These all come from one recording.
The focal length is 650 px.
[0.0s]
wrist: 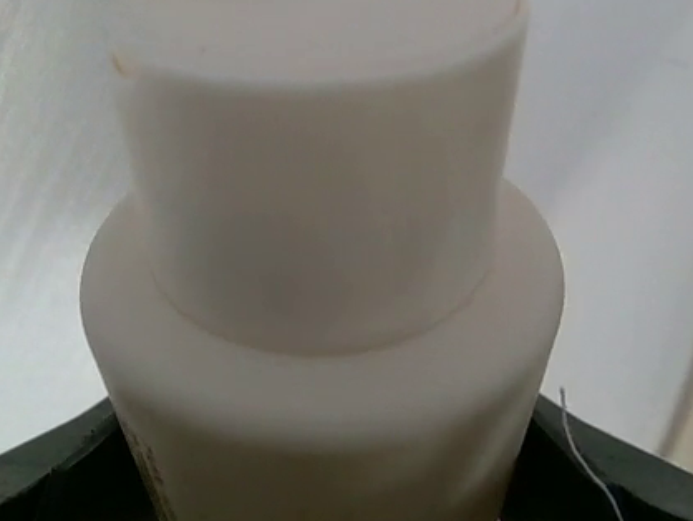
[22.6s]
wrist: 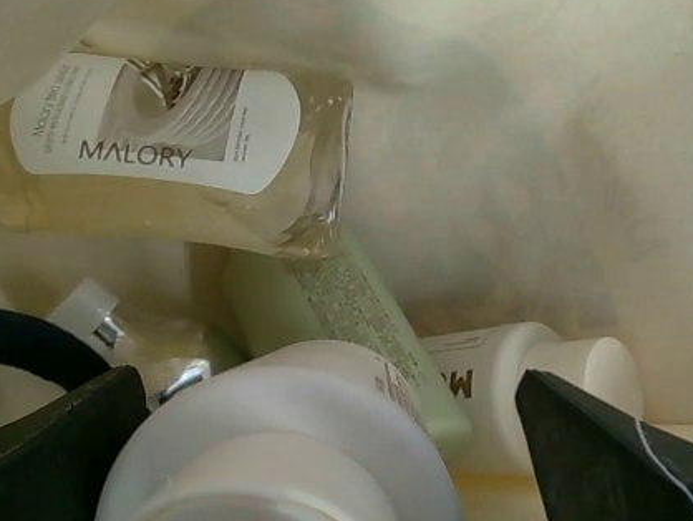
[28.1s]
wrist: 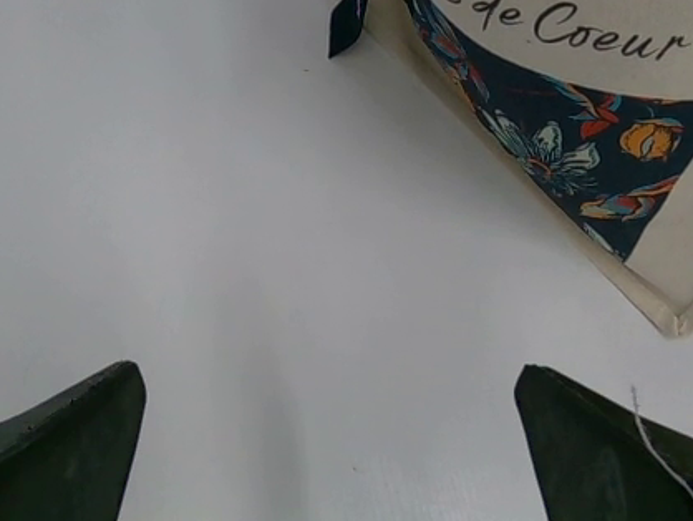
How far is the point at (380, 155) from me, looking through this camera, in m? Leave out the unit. 0.406
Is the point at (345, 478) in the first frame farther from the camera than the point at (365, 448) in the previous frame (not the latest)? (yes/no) No.
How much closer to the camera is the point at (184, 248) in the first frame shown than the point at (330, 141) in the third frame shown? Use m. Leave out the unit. 0.338
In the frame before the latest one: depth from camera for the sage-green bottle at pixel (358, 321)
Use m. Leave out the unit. 0.268
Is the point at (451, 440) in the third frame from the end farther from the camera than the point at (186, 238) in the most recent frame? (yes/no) No.
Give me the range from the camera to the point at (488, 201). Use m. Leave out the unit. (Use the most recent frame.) 0.401
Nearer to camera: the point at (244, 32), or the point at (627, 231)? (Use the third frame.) point at (627, 231)
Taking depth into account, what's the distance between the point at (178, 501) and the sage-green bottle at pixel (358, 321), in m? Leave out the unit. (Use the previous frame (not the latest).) 0.195
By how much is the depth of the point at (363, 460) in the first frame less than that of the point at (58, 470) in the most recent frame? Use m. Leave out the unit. 0.034
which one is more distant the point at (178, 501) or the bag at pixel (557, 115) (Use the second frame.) bag at pixel (557, 115)
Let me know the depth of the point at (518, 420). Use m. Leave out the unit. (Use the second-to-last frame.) 0.268
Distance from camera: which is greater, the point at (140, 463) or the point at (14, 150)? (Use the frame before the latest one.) point at (14, 150)
